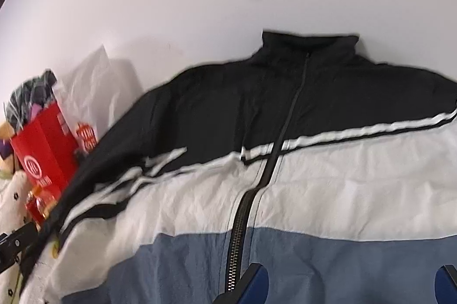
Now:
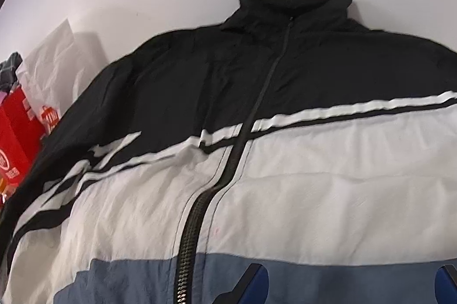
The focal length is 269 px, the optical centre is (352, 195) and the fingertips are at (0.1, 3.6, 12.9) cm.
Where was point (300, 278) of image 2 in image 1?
[321, 247]
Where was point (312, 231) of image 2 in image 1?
[330, 215]
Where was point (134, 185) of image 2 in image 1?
[191, 185]
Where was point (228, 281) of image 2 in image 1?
[270, 246]
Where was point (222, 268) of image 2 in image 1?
[265, 238]
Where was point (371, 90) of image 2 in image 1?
[376, 115]
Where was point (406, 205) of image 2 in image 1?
[400, 198]
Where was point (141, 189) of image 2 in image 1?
[196, 187]
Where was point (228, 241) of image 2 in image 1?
[270, 219]
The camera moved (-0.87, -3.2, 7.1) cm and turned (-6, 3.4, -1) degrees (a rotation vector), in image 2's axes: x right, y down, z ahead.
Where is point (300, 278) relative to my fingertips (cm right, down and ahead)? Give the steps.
Same point in image 1: (321, 247)
Lens distortion: small
With the camera's turn undone = (321, 247) rotated by (6, -3.4, 1) degrees = (305, 218)
Disparity in y = 218 − 278 = -60 px
Pixels from centre = 218 − 195 = 23 px
Depth = (focal length × move down − pixels from centre × move ahead) / disparity = (269 × (-3.2) − 23 × 7.1) / (-60) = (-860.8 − 163.3) / (-60) = -1024.1 / (-60) = 17.1 cm
Right of the camera ≈ -3.5 cm
Down from the camera ≈ 5.5 cm
From the fingertips = (right, down, depth) − fingertips = (-3.5, 5.5, 17.1) − (0.1, 3.6, 12.9) = (-3.6, 1.9, 4.2) cm
Between the fingers? no
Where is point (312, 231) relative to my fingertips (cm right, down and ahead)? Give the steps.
Same point in image 1: (330, 215)
Lens distortion: small
With the camera's turn undone = (330, 215) rotated by (6, -3.4, 1) degrees = (314, 186)
Disparity in y = 186 − 231 = -45 px
Pixels from centre = 186 − 195 = -9 px
Depth = (focal length × move down − pixels from centre × move ahead) / disparity = (269 × (-3.2) − (-9) × 7.1) / (-45) = (-860.8 − (-63.9)) / (-45) = -796.9 / (-45) = 17.7 cm
Right of the camera = (x − centre x) × depth / focal length = (312 − 352) × 17.7 / 269 = -2.6 cm
Down from the camera = (y − centre y) × depth / focal length = (231 − 195) × 17.7 / 269 = 2.4 cm
From the fingertips = (right, down, depth) − fingertips = (-2.6, 2.4, 17.7) − (0.1, 3.6, 12.9) = (-2.7, -1.2, 4.8) cm
Between the fingers? no
